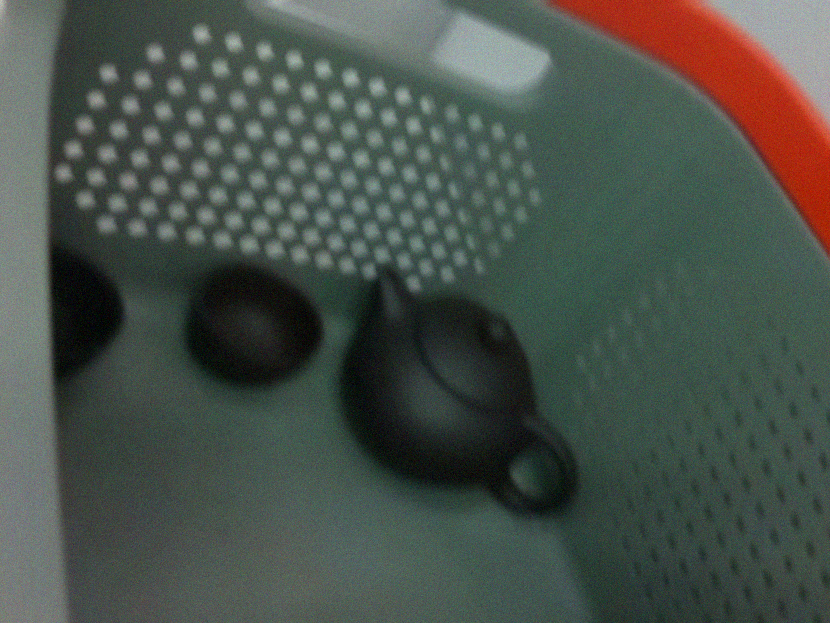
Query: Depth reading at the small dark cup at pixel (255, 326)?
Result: 36.5 centimeters
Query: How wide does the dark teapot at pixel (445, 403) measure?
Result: 8.5 centimeters
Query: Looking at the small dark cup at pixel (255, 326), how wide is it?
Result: 4.5 centimeters
